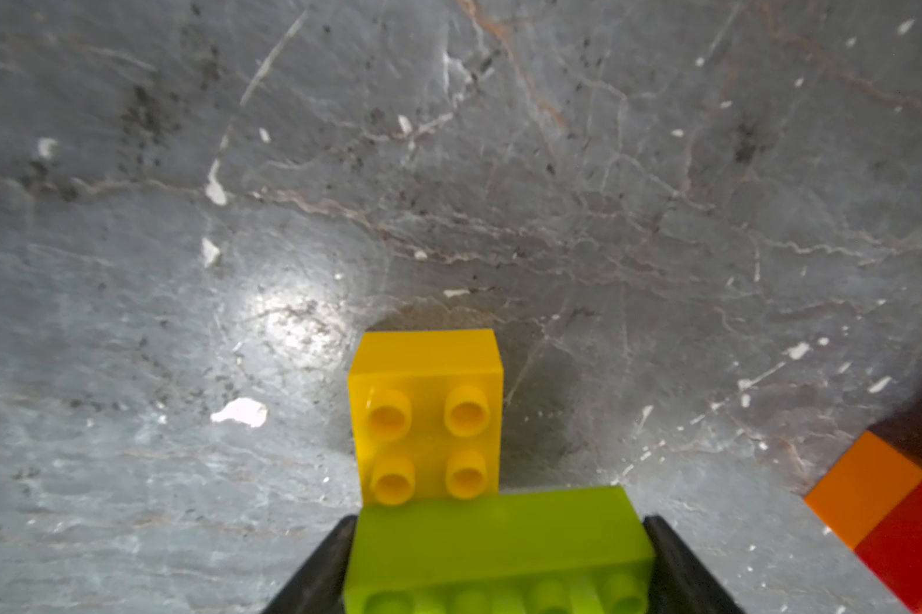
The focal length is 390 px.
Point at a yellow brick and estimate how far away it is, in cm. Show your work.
Pixel: (427, 421)
Edge pixels: (424, 331), (428, 500)
Span in the image = sqrt((428 - 424)^2 + (500 - 331)^2) = 169 px
Real span: about 3.7 cm
Depth = focal length * real span / span in the image = 390 * 3.7 / 169 = 8.5 cm
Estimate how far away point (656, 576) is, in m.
0.081
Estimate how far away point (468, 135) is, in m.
0.076
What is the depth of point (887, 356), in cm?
11.5
